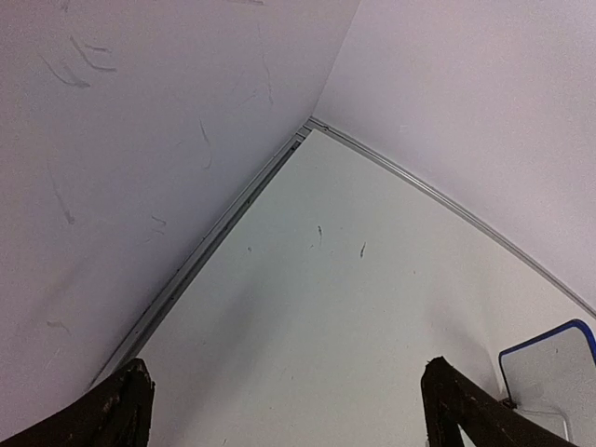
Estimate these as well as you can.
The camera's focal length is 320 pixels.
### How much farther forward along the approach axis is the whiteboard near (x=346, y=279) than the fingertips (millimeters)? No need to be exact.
247

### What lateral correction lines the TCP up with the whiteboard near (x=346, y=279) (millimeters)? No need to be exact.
right by 68

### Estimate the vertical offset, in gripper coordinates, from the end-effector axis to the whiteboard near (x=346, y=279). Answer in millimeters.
down by 144

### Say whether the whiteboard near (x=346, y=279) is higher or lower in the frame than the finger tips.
higher

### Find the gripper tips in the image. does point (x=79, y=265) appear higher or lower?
higher

